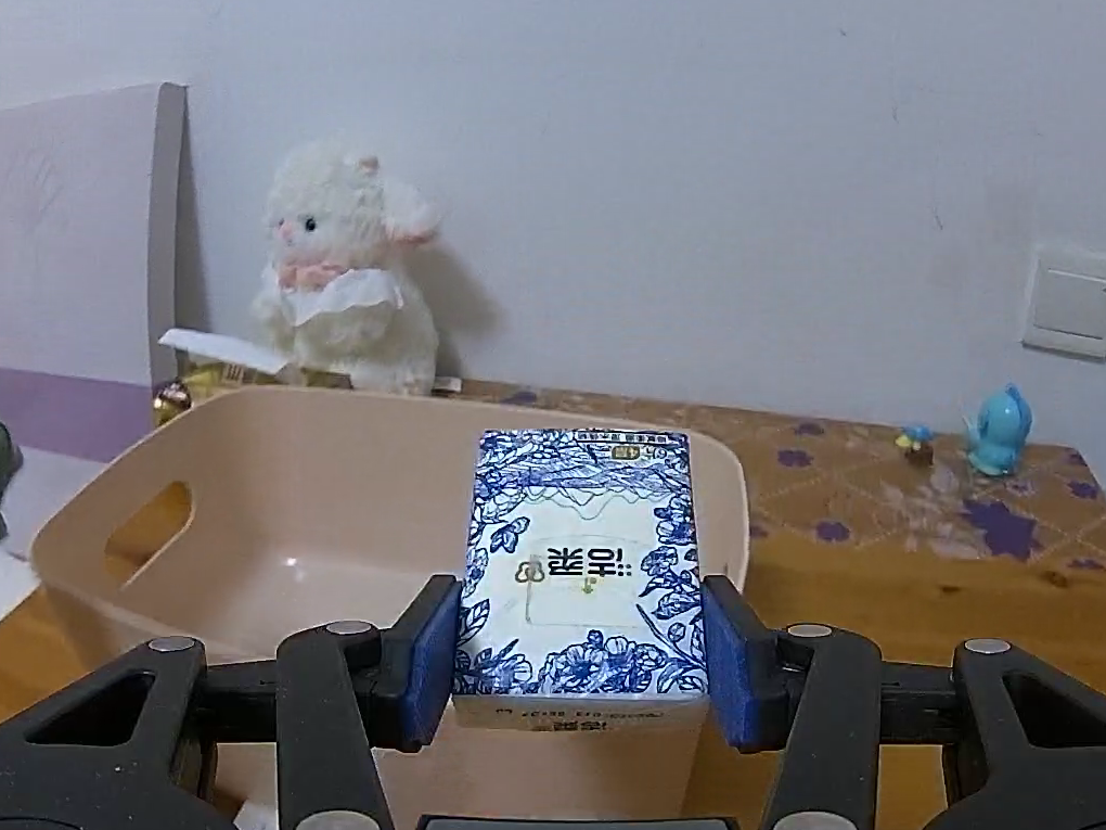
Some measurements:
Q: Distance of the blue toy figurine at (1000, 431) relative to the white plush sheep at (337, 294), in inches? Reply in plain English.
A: approx 21.0 in
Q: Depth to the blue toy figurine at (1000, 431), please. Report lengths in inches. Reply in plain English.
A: 23.2 in or so.
